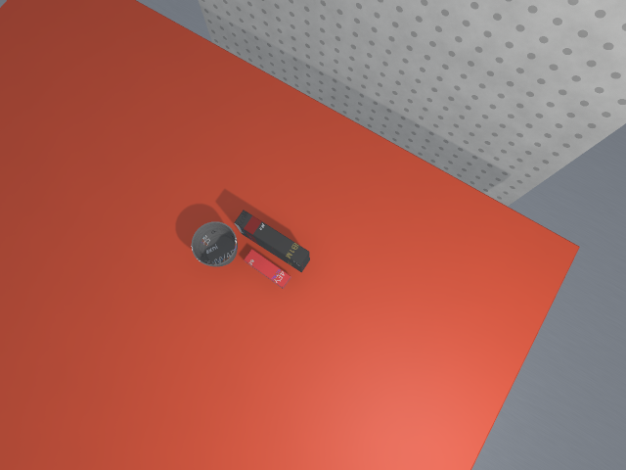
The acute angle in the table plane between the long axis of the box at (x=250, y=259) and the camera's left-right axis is 35 deg.
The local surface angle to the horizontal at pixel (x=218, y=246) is 0 deg.
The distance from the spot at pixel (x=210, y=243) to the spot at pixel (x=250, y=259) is 2.3 inches.
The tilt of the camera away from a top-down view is 14 deg.
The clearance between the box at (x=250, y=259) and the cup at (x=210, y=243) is 0.4 inches.
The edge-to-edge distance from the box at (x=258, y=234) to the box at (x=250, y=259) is 0.4 inches.
